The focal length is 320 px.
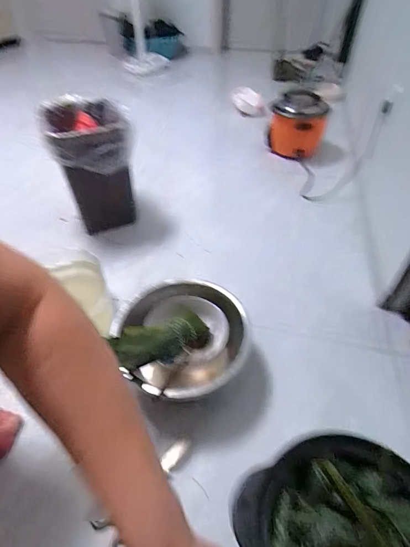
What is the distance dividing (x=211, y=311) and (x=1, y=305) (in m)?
0.522

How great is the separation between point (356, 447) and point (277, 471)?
124 mm

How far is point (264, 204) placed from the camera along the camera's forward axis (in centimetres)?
179.8

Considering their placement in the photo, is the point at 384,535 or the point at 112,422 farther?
the point at 384,535

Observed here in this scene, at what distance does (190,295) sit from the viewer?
0.727 meters

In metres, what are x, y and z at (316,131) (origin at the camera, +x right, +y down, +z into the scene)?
(0.489, -0.623, 1.425)

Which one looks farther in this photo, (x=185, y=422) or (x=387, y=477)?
(x=185, y=422)

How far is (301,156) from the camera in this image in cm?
152.9

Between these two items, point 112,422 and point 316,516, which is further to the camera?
point 316,516

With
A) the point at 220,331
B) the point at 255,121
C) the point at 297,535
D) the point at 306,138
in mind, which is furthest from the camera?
the point at 255,121

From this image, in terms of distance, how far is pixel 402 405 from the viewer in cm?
70.7

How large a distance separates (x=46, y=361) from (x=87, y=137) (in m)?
0.766

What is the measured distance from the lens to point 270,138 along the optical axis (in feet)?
4.844

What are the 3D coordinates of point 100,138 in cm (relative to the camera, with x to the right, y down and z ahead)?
(-27.3, -35.2, 84.5)

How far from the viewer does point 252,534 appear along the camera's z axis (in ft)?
1.362

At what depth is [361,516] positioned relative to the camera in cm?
43.0

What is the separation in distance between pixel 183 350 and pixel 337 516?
339 mm

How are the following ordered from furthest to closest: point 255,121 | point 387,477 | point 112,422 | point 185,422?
point 255,121, point 185,422, point 387,477, point 112,422

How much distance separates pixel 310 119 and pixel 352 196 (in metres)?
0.409

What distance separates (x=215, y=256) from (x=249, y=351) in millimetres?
384

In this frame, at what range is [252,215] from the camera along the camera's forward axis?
189.5 cm

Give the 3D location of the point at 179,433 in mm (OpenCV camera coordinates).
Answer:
(-46, 290, 588)

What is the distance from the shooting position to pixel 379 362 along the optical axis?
0.768 meters
